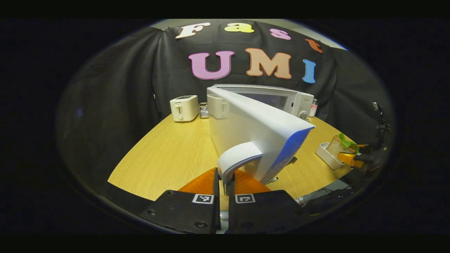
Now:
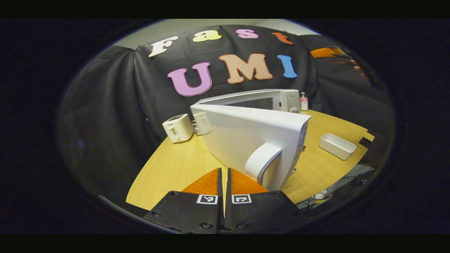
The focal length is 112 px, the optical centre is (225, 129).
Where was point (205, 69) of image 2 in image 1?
[228, 57]
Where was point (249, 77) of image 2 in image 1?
[269, 73]
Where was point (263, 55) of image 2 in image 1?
[289, 56]
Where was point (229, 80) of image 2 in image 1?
[248, 71]
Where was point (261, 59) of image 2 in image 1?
[286, 59]
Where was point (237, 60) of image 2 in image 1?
[262, 55]
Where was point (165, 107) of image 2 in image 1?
[176, 86]
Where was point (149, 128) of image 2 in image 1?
[154, 103]
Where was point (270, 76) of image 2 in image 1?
[289, 76]
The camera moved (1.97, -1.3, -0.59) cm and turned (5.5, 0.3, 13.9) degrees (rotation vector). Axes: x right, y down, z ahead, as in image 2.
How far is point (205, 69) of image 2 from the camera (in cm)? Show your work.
In image 1: (228, 57)
Lens distortion: too large to triangulate
Depth by eye: about 65.2 cm
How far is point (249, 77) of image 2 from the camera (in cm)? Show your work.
In image 1: (269, 73)
Lens distortion: too large to triangulate
Depth by eye: about 71.5 cm
